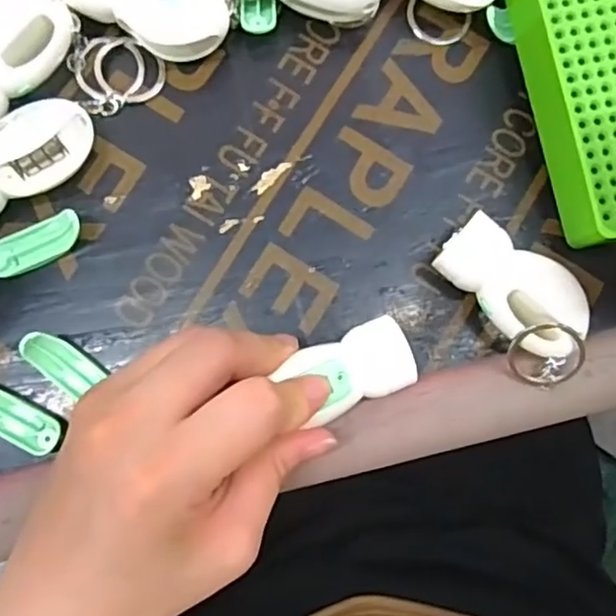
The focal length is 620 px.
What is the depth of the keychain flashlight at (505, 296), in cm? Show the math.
Edges: (466, 222), (579, 366)
True span ≈ 7.6 cm
Span in pixels = √((579 - 466)² + (366 - 222)²) = 183 px
Distance = focal length × true span / span in pixels = 620 × 7.6 / 183 = 25.7 cm
